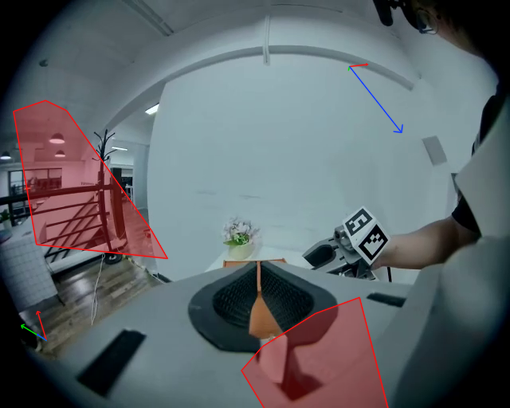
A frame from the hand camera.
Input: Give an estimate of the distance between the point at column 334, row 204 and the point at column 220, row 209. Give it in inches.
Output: It's about 27.4 inches.
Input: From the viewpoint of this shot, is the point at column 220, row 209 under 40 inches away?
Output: Yes.
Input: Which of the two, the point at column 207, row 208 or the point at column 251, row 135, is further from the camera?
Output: The point at column 207, row 208 is further away.
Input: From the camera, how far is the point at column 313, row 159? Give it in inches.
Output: 23.9 inches.
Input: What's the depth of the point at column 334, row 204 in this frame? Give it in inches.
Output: It's 24.1 inches away.
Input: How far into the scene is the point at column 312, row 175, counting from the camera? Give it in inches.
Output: I'd say 24.5 inches.
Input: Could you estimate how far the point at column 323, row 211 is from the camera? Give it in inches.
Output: The depth is 24.8 inches.
